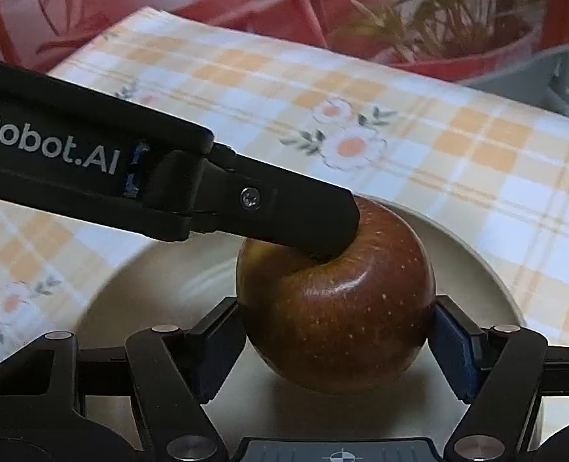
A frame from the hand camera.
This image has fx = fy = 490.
- Is the camera more than 42cm away from the plate seen at (481, 277)? Not visible? Then just say 'null'.
- Nope
- Not the pixel distance, the real one: how far is the surface at (551, 117) from the surface at (436, 82)?
- 8.9cm
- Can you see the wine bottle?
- Nope
- How far is the surface at (312, 323) from where the picture was taken?
- 11.7cm
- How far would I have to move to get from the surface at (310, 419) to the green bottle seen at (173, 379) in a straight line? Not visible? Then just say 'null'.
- null
